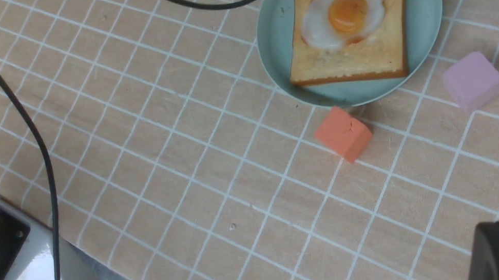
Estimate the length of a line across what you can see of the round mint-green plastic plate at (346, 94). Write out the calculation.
Real size ~ 18.4 cm
Opposite edges: (257, 29), (438, 29)
Size in pixels = 438 - 257 = 181 px
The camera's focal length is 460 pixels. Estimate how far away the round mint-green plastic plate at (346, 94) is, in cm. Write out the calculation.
Depth = focal length * real size / size in pixels = 460 * 18.4 / 181 = 46.8 cm
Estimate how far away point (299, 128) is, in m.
0.464
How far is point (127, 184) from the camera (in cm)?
51.1
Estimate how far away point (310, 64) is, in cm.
45.9
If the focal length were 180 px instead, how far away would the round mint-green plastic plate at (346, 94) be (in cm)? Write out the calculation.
Depth = focal length * real size / size in pixels = 180 * 18.4 / 181 = 18.3 cm
